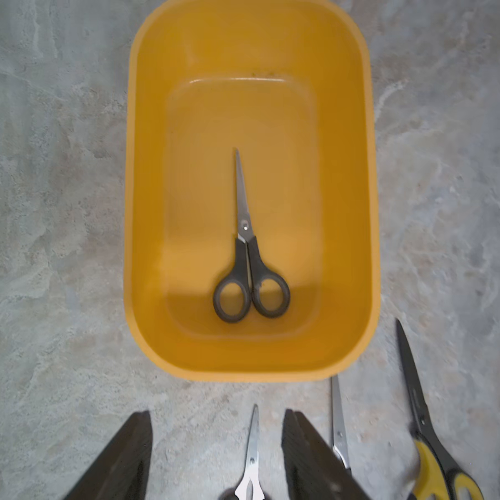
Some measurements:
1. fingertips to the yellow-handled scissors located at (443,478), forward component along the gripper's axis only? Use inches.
2.4
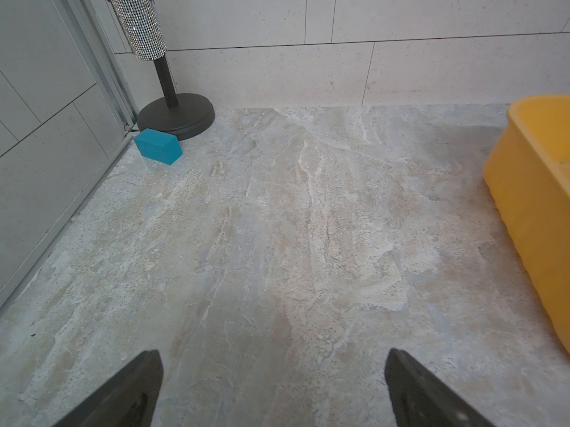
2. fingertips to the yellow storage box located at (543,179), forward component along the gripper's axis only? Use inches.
4.3
